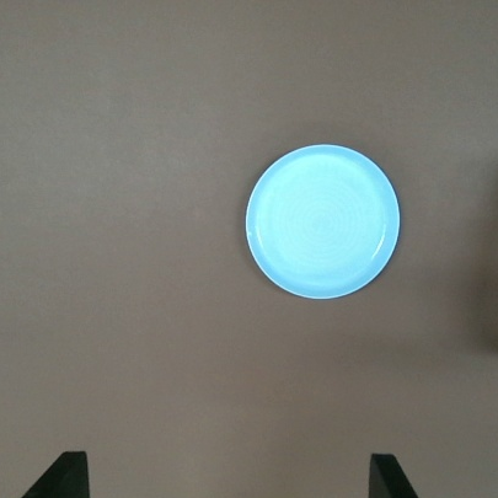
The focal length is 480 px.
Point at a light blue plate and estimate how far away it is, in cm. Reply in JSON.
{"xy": [324, 208], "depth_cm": 58.9}
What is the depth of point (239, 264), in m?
0.616
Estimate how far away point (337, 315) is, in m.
0.621
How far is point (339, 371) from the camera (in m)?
0.635
